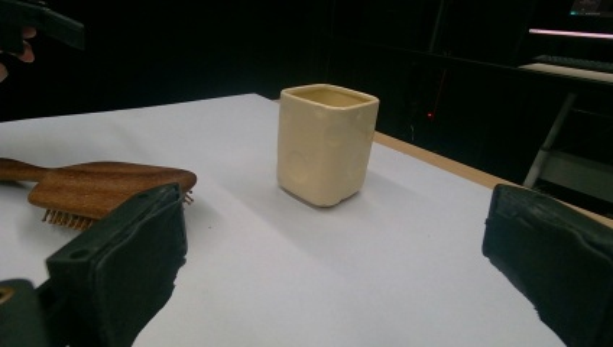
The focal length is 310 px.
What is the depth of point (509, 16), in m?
1.453
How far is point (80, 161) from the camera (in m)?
0.373
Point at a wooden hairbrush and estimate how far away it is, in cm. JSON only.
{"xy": [80, 191], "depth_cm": 24.4}
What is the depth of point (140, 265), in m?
0.068
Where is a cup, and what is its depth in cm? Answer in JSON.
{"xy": [326, 112], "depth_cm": 27.5}
